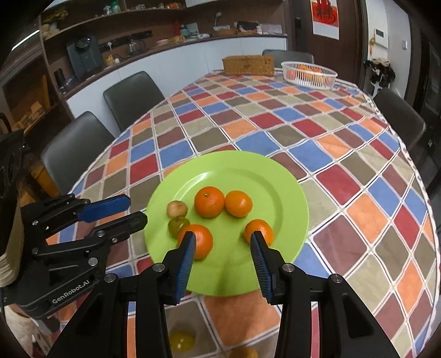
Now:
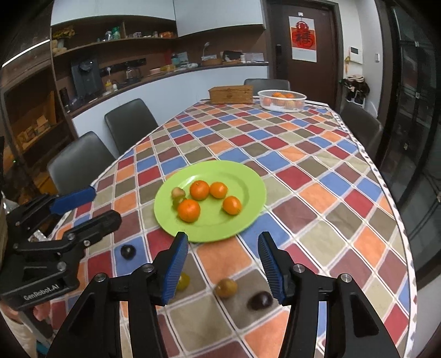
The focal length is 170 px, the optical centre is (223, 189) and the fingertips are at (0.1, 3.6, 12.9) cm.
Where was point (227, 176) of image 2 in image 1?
[250, 177]
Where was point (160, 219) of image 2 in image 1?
[152, 249]
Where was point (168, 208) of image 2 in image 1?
[162, 232]
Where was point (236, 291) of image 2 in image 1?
out of view
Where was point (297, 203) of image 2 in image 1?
[345, 227]
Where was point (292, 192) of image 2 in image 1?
[338, 208]
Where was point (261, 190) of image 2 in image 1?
[300, 203]
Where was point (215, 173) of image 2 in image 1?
[232, 171]
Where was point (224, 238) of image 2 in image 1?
[244, 293]
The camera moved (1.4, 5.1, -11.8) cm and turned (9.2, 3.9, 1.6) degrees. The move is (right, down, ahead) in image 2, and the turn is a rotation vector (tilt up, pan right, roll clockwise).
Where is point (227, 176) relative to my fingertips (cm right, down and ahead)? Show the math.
Same point in image 1: (250, 177)
Lens distortion: small
Without the rotation = (250, 177) rotated by (-9.2, -3.9, -1.6) degrees = (238, 204)
Disparity in y = 204 - 176 = 28 px
Pixels from centre = 204 - 189 = 15 px
Depth = (focal length × move down - pixels from centre × move ahead) / disparity = (170 × 5.1 - 15 × (-11.8)) / 28 = (867 - (-177)) / 28 = 1044 / 28 = 37.3 cm
Right of the camera = (x - centre x) × depth / focal length = (227 - 223) × 37.3 / 170 = 0.9 cm
Down from the camera = (y - centre y) × depth / focal length = (176 - 189) × 37.3 / 170 = -2.9 cm
Offset = (right, down, depth) - fingertips = (0.9, -2.9, 37.3) - (0.1, 3.6, 12.9) = (0.8, -6.5, 24.4) cm
Between the fingers? no
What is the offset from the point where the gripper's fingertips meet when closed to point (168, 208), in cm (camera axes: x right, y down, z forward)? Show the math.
Same point in image 1: (162, 232)
Lens distortion: small
Without the rotation = (162, 232) rotated by (-9.2, -3.9, -1.6) degrees = (146, 266)
Disparity in y = 266 - 208 = 58 px
Pixels from centre = 266 - 189 = 77 px
Depth = (focal length × move down - pixels from centre × move ahead) / disparity = (170 × 5.1 - 77 × (-11.8)) / 58 = (867 - (-908.6)) / 58 = 1775.6 / 58 = 30.6 cm
Right of the camera ≈ -10.3 cm
Down from the camera ≈ 3.5 cm
Offset = (right, down, depth) - fingertips = (-10.3, 3.5, 30.6) - (0.1, 3.6, 12.9) = (-10.4, -0.1, 17.7) cm
Between the fingers? no
